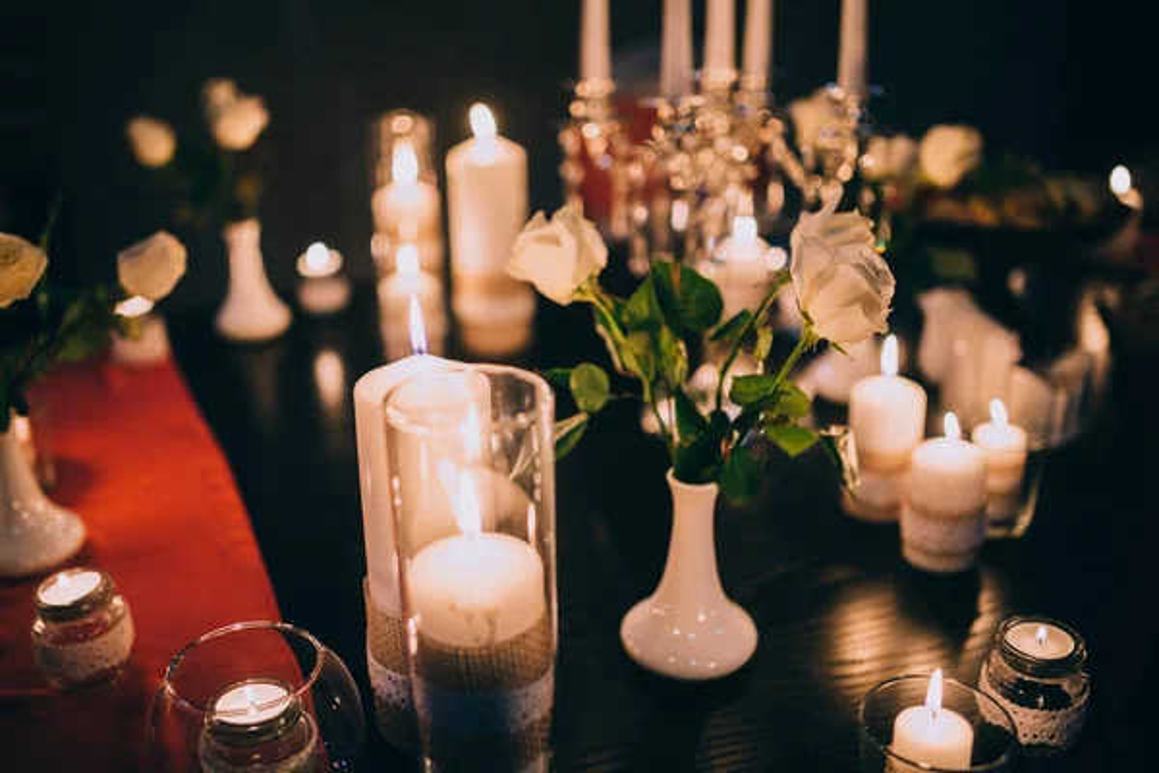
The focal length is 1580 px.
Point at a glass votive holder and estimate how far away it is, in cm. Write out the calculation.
Position in the image: (1040, 681)
Endpoints: (1020, 615), (1057, 752)
Apparent span = √((1057 − 1020)² + (752 − 615)²) = 142 px
True span ≈ 8.4 cm
Depth = focal length × true span ÷ apparent span = 1580 × 8.4 ÷ 142 = 93.5 cm
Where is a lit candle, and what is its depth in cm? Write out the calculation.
Position in the image: (487, 238)
Endpoints: (481, 105), (493, 354)
Apparent span = √((493 − 481)² + (354 − 105)²) = 249 px
True span ≈ 24.8 cm
Depth = focal length × true span ÷ apparent span = 1580 × 24.8 ÷ 249 = 157.4 cm
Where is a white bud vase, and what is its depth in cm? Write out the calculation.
Position in the image: (690, 601)
Endpoints: (688, 679), (692, 486)
Apparent span = √((692 − 688)² + (679 − 486)²) = 193 px
True span ≈ 12.3 cm
Depth = focal length × true span ÷ apparent span = 1580 × 12.3 ÷ 193 = 100.7 cm
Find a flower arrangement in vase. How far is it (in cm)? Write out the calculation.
Position in the image: (694, 428)
Endpoints: (678, 675), (829, 188)
Apparent span = √((829 − 678)² + (675 − 188)²) = 510 px
True span ≈ 31.4 cm
Depth = focal length × true span ÷ apparent span = 1580 × 31.4 ÷ 510 = 97.3 cm
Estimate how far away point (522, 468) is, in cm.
86.8
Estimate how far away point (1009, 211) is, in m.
1.574
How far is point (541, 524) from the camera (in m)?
0.892
